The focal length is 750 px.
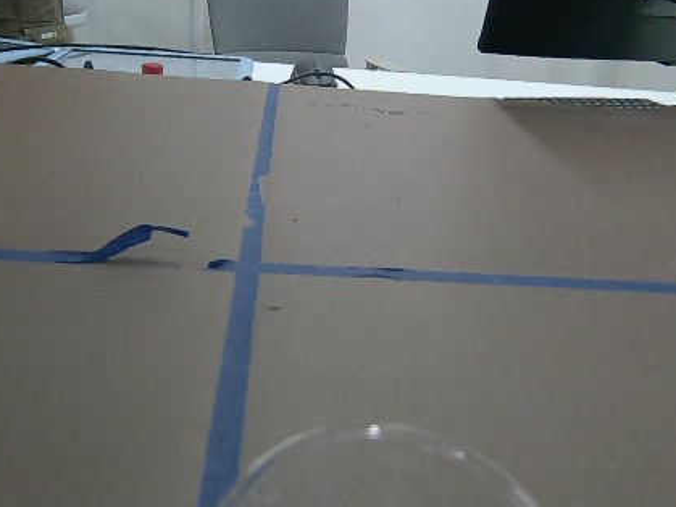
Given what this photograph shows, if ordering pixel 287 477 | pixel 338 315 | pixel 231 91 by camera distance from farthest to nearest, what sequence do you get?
pixel 231 91
pixel 338 315
pixel 287 477

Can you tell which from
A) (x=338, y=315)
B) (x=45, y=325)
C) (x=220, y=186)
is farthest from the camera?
(x=220, y=186)

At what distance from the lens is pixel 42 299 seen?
0.951 feet

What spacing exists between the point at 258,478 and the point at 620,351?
15.7 cm

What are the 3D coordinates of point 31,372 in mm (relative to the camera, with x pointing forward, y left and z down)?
(246, 100, 39)

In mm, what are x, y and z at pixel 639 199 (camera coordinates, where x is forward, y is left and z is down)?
(469, -190, -34)

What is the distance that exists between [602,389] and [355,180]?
227 mm

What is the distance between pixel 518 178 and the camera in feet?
1.599

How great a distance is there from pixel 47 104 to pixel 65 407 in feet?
1.265

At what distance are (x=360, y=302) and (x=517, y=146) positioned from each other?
30.5 cm

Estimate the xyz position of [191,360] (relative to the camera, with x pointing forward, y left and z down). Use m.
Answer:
(0.260, 0.051, 0.037)

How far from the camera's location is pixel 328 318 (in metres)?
0.294

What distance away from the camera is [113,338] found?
26.9 centimetres

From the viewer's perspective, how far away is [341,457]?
0.716ft

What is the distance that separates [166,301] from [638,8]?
0.683 metres

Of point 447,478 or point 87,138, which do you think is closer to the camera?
point 447,478

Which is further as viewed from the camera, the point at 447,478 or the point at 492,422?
the point at 492,422

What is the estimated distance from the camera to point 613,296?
0.336 m

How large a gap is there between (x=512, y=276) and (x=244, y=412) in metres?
0.160

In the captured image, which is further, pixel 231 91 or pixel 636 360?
pixel 231 91

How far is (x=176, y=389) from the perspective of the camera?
0.799 ft

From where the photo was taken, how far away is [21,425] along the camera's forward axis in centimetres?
22.1

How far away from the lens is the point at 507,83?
137.1 cm
